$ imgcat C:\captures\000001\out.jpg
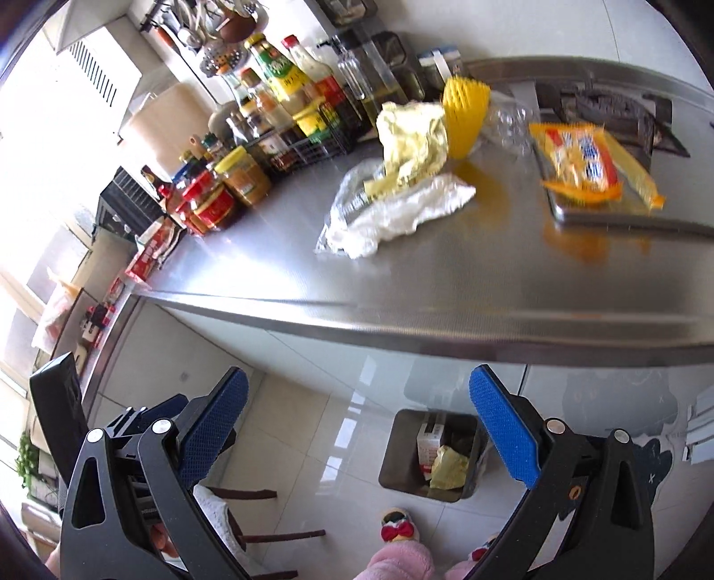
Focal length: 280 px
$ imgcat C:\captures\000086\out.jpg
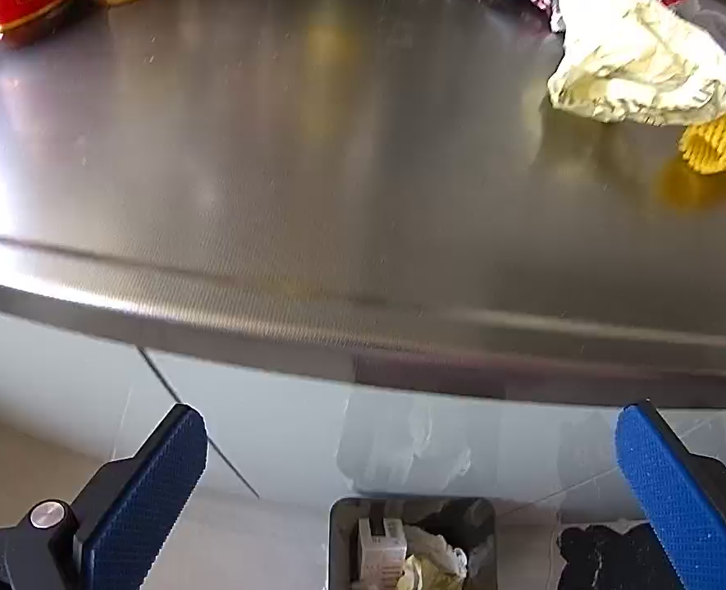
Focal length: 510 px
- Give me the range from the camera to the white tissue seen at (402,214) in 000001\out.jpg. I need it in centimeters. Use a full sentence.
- The white tissue seen at (402,214) in 000001\out.jpg lies at roughly 23.2 centimeters from the camera.
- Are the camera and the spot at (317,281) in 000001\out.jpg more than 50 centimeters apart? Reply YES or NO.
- NO.
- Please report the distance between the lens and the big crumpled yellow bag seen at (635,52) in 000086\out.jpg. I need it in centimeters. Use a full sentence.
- The photo places the big crumpled yellow bag seen at (635,52) in 000086\out.jpg at a depth of 22.6 centimeters.
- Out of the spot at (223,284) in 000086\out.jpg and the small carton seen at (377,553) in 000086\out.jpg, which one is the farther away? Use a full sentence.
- Measured from the camera, the farther of the spot at (223,284) in 000086\out.jpg and the small carton seen at (377,553) in 000086\out.jpg is the small carton seen at (377,553) in 000086\out.jpg.
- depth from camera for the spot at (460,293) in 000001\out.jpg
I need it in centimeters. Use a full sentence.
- The distance between the lens and the spot at (460,293) in 000001\out.jpg is 17.8 centimeters.
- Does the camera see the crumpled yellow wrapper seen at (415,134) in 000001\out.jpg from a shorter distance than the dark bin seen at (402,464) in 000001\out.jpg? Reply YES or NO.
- YES.
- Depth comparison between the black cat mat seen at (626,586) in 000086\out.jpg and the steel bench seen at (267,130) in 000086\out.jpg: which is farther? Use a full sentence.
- Measured from the camera, the farther of the black cat mat seen at (626,586) in 000086\out.jpg and the steel bench seen at (267,130) in 000086\out.jpg is the black cat mat.
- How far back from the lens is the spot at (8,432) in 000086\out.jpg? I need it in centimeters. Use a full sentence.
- The distance between the camera and the spot at (8,432) in 000086\out.jpg comes out to 86.5 centimeters.
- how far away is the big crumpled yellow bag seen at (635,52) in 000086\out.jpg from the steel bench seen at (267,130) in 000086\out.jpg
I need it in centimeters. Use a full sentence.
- Measured in 3D, the distance from the steel bench seen at (267,130) in 000086\out.jpg to the big crumpled yellow bag seen at (635,52) in 000086\out.jpg is 20.4 centimeters.
